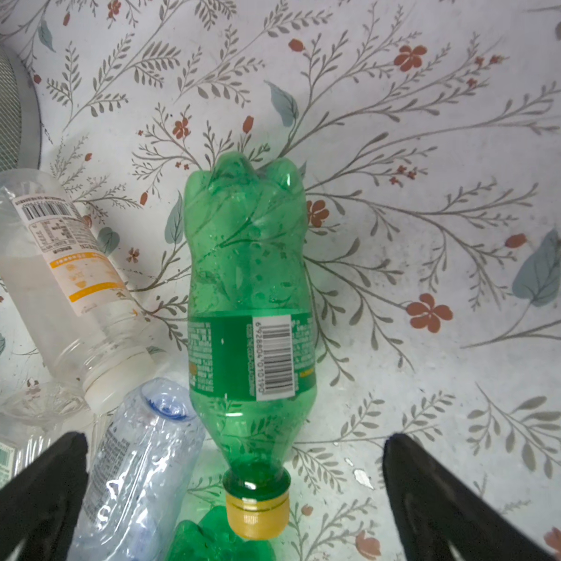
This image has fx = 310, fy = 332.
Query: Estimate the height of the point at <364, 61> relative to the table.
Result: 0.0 cm
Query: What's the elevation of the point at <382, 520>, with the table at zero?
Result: 0.0 cm
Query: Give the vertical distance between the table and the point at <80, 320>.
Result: 5.2 cm
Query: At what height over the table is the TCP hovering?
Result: 9.1 cm
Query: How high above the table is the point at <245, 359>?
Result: 6.1 cm
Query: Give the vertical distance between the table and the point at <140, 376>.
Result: 3.3 cm
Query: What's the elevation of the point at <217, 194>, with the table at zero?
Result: 5.7 cm
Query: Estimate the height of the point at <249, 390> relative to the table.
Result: 6.0 cm
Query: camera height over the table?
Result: 18.2 cm
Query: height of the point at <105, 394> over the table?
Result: 4.6 cm
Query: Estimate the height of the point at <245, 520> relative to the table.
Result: 4.5 cm
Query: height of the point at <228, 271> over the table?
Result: 5.7 cm
